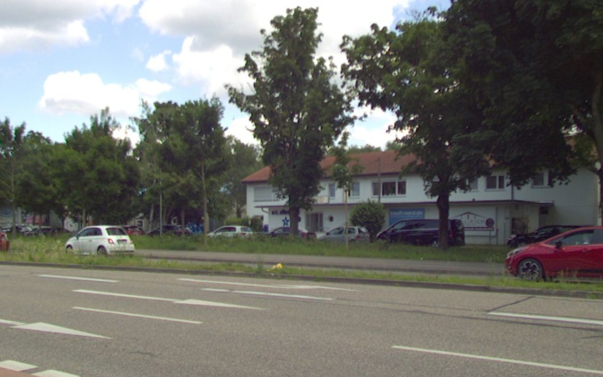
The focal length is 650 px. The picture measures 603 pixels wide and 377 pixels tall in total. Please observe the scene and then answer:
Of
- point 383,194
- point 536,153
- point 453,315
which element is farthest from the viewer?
point 383,194

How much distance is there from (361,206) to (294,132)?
12468 millimetres

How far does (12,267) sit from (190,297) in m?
11.4

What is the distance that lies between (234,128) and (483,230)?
1949 centimetres

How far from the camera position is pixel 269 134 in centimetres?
4078

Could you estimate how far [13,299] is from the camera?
39.9 ft

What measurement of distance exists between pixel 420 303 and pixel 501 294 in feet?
7.27

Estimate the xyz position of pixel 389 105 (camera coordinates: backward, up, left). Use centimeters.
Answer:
(-3657, 445, -481)

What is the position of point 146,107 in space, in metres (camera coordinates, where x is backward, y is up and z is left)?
(-65.64, 8.07, 15.82)

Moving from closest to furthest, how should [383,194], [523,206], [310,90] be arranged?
1. [310,90]
2. [523,206]
3. [383,194]

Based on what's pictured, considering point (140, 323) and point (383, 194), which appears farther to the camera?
point (383, 194)

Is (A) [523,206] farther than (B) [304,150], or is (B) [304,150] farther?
(A) [523,206]

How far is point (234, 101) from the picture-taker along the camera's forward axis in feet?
136

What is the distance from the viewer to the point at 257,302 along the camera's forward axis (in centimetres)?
1144

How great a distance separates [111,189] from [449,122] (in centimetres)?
2167

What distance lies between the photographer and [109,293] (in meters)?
12.8

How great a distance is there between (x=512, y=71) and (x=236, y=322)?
15558mm

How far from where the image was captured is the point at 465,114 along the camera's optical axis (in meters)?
36.0

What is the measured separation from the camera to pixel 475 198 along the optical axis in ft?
184

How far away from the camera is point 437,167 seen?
3144cm

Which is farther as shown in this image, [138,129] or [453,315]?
[138,129]

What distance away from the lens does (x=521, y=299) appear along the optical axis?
38.8 ft

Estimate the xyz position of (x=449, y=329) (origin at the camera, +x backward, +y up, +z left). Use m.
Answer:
(-8.57, -1.79, -1.93)
